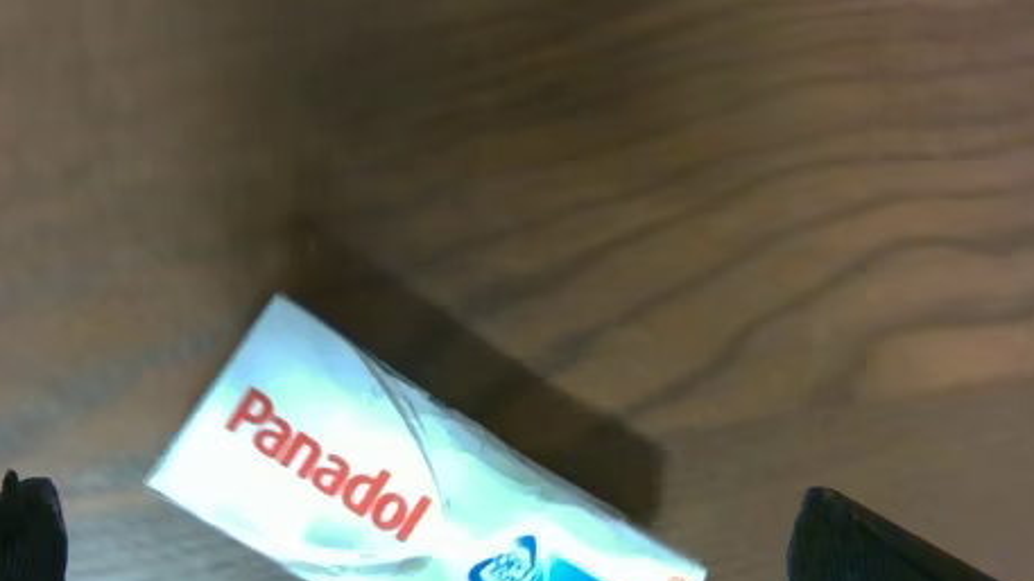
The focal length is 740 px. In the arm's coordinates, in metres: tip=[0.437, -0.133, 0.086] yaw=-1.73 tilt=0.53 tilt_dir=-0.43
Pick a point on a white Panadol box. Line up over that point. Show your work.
White Panadol box: pixel (324, 462)
Where the gripper would land: (380, 460)
Gap right in the image ≈ -0.012 m
Gap up in the image ≈ -0.001 m
Image right, in the arm's axes = (cos(yaw), sin(yaw)) = (cos(-1.73), sin(-1.73)) = (-0.159, -0.987)
Image up, in the arm's axes = (-sin(yaw), cos(yaw)) = (0.987, -0.159)
Move = gap right · image right + gap up · image up = -0.012 · (-0.159, -0.987) + (-0.001) · (0.987, -0.159) = (0.001, 0.012) m
Goal = tip + move = (0.437, -0.133) + (0.001, 0.012) = (0.438, -0.121) m
Length of the move = √(0.001² + 0.012²) = 0.012 m
Already lined up (within 0.02 m)? 0.012 < 0.02, so yes
